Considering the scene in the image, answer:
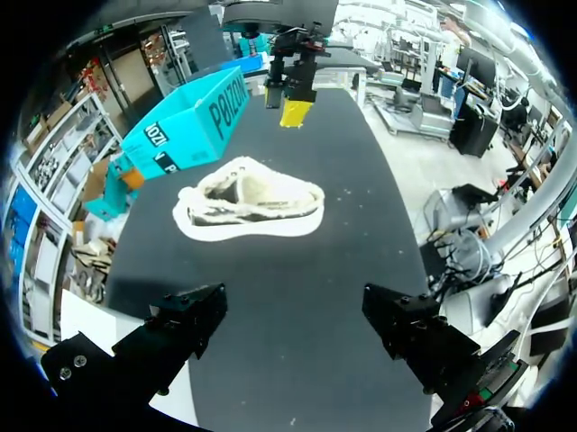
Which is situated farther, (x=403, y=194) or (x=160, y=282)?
(x=403, y=194)

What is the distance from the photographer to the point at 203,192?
0.269 metres

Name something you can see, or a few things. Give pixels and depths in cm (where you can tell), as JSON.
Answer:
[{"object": "shoebox", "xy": [185, 121], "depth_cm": 31.2}, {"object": "shoe", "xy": [249, 201]}]

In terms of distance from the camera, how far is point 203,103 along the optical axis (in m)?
0.318

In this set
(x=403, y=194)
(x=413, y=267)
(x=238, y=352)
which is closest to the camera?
(x=238, y=352)

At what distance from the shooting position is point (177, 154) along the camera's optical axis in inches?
15.15

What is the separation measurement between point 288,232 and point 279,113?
0.418 meters

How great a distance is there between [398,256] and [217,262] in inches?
11.29

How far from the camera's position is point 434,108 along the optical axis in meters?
1.257

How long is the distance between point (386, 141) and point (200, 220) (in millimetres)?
1753

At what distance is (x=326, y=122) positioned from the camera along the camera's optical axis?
18.14 inches

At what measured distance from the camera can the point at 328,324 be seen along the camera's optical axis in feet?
0.736

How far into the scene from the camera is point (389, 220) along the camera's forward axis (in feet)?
0.961

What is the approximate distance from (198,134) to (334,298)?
41.4 centimetres

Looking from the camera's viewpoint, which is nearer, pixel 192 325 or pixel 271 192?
pixel 192 325

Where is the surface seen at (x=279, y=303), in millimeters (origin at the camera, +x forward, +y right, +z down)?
(246, -25, 112)

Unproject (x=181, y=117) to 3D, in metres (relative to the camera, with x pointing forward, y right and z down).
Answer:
(0.300, -0.242, -0.222)

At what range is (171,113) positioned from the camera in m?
0.505
